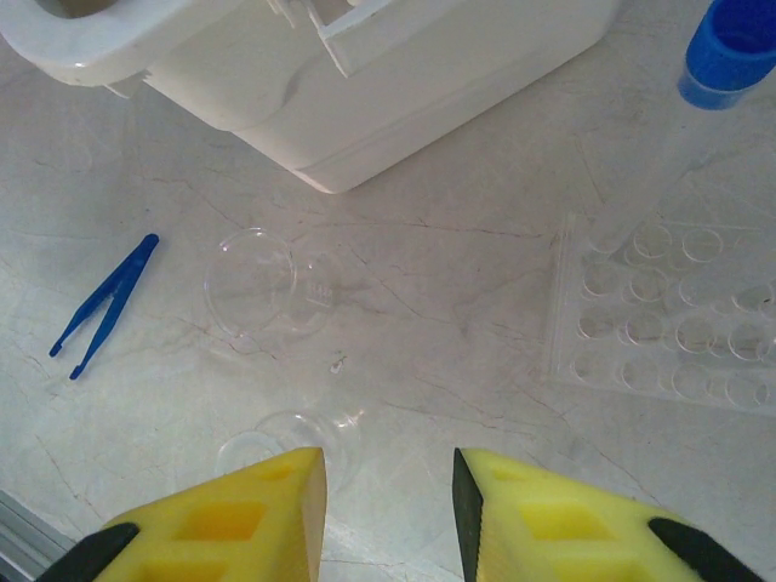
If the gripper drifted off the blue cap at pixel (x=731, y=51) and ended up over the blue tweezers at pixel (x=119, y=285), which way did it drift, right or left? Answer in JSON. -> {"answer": "left"}
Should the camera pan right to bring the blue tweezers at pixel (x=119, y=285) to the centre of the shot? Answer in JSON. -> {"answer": "no"}
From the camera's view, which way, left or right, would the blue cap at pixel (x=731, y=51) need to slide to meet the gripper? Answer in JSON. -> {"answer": "left"}
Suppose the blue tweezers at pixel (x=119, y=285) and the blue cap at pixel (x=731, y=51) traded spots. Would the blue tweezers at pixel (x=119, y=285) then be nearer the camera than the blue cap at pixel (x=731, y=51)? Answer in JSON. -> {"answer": "yes"}
